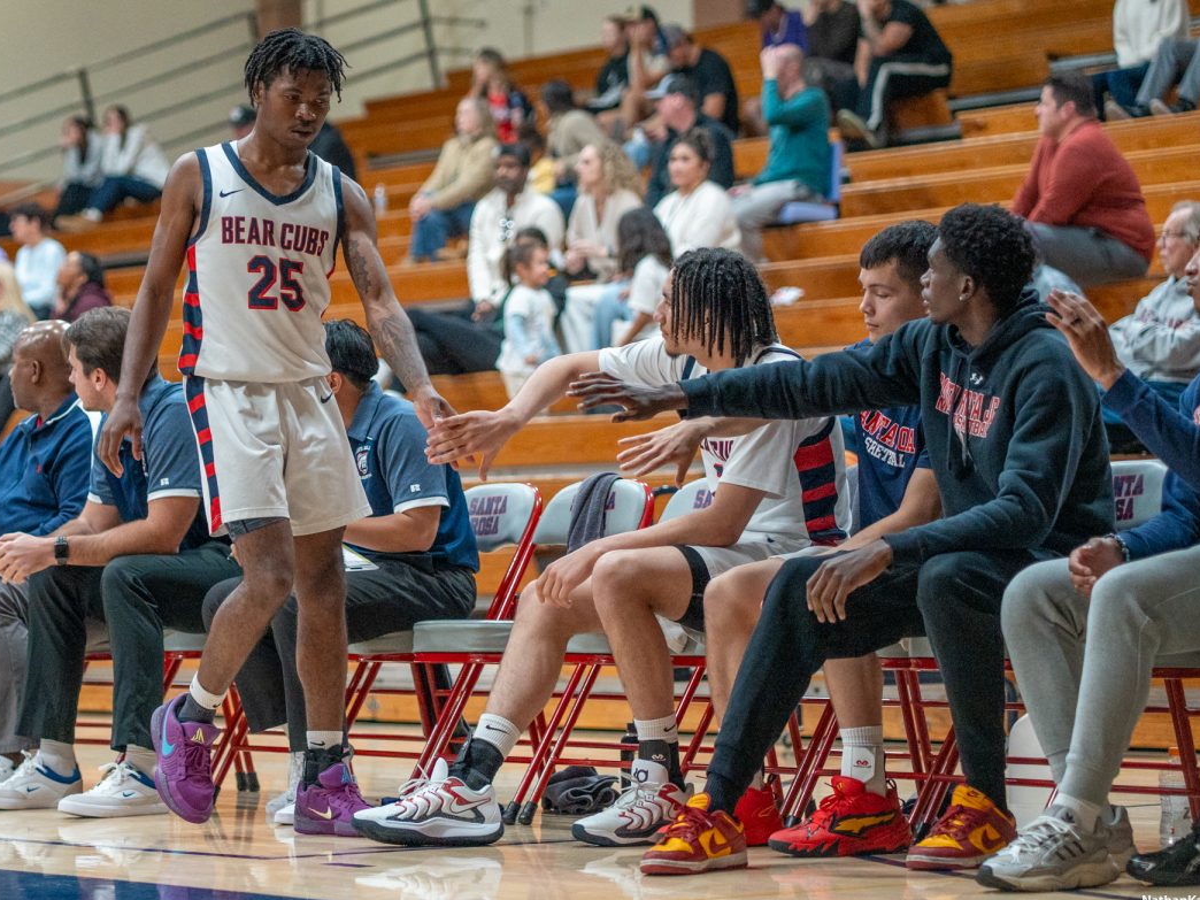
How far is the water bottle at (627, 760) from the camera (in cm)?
872.3
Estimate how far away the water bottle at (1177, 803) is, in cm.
702.3
